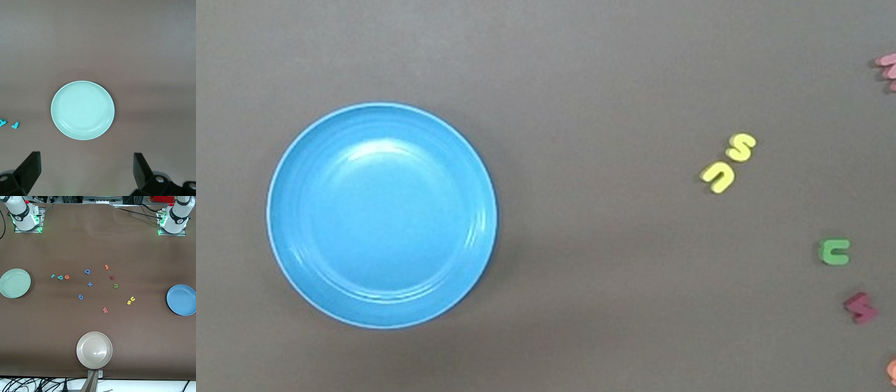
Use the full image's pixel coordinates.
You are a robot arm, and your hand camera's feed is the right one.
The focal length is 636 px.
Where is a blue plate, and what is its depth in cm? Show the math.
Pixel: (382, 218)
Edge pixels: (266, 215), (497, 215)
Span in the image = 497 - 266 = 231 px
True span ≈ 19.9 cm
Depth = focal length * true span / span in the image = 636 * 19.9 / 231 = 54.8 cm
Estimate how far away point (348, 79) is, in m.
0.552
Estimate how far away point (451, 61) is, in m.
0.551
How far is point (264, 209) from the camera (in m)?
0.567
